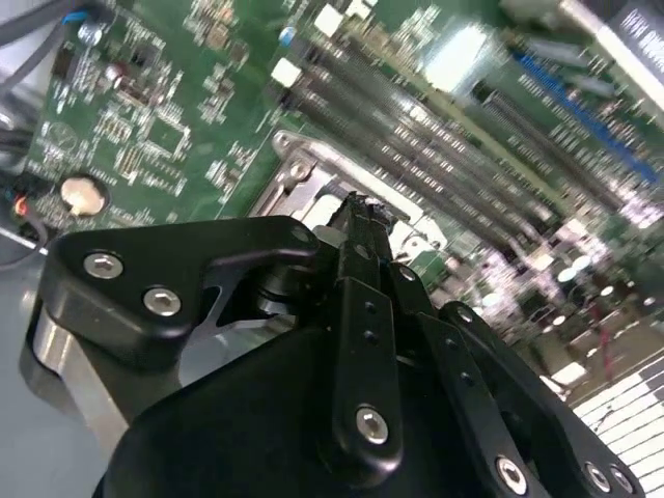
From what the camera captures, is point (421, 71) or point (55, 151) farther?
point (55, 151)

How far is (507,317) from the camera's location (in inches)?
9.51

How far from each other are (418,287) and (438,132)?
91 mm

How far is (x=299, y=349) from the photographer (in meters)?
0.080

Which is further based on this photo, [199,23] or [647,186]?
[647,186]

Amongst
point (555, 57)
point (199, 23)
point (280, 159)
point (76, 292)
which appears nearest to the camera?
point (76, 292)

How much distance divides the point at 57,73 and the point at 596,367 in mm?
303

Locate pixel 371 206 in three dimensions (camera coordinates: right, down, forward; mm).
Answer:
(16, -15, 155)

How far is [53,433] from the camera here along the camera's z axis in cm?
29.8

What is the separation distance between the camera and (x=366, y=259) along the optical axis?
12.0 centimetres

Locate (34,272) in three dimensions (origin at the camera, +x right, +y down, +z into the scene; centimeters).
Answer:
(-14.7, 1.3, 20.3)

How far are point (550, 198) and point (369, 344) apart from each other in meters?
0.159

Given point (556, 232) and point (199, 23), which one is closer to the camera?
point (199, 23)

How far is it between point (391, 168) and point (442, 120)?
0.030 m

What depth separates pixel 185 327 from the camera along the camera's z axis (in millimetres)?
69

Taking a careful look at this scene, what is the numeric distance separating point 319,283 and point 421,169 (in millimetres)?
102

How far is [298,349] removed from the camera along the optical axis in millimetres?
80

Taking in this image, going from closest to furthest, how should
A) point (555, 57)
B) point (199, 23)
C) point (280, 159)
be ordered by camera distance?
point (555, 57) < point (199, 23) < point (280, 159)

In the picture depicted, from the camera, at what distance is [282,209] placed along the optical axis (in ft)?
0.650

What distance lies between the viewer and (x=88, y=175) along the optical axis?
0.196m

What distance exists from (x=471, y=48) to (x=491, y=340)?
0.120 m

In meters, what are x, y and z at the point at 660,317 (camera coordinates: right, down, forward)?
(0.168, 0.036, 0.207)

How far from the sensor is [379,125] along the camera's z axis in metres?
0.180
